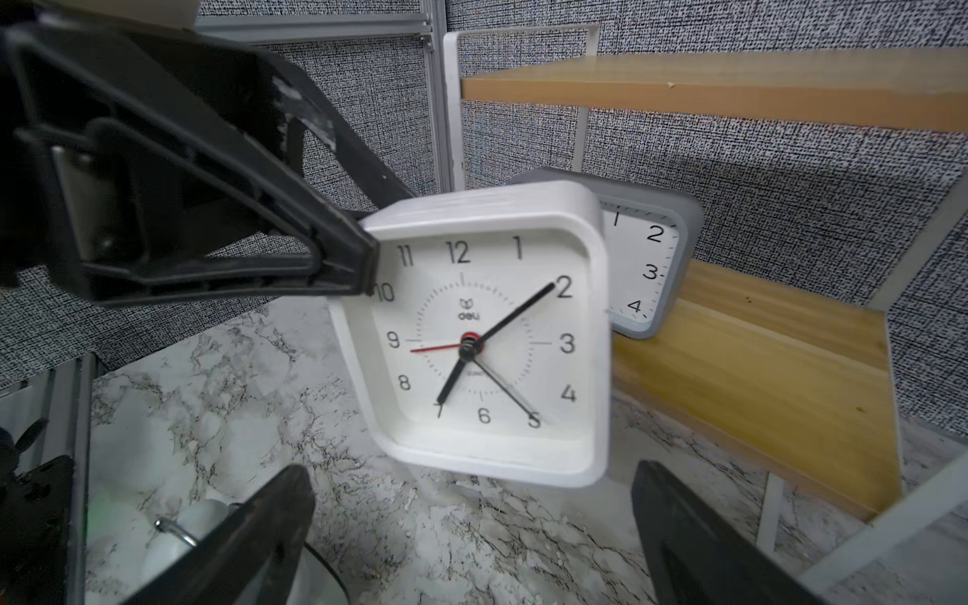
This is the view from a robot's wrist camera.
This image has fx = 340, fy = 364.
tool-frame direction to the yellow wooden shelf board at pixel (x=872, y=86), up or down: up
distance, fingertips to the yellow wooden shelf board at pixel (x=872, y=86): 0.178 meters
